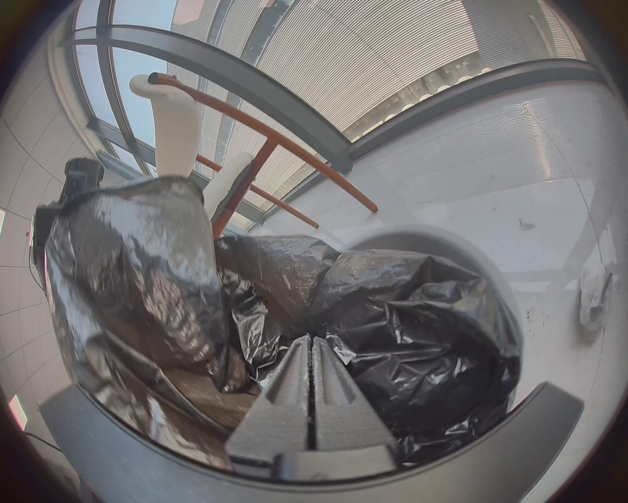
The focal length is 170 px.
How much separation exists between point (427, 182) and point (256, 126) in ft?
1.459

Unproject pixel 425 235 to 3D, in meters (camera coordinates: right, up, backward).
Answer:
(0.244, 0.036, -0.325)

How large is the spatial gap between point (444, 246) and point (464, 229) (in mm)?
52

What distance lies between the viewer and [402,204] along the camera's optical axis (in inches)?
16.10

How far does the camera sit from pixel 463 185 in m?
0.275

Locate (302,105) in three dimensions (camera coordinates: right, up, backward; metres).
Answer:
(-0.043, 0.637, -0.598)

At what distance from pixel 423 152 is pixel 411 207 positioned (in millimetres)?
209

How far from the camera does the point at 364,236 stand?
48.6 centimetres

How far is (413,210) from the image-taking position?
0.372 meters

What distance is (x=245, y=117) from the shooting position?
0.319 metres

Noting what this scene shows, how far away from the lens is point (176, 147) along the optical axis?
0.365 metres

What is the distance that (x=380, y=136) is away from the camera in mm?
604

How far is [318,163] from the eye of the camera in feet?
1.345

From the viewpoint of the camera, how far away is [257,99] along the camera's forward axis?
20.53 inches

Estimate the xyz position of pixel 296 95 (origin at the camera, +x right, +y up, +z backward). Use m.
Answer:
(-0.068, 0.682, -0.573)

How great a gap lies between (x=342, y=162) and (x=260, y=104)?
1.446 feet

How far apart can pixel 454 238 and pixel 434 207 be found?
0.091m
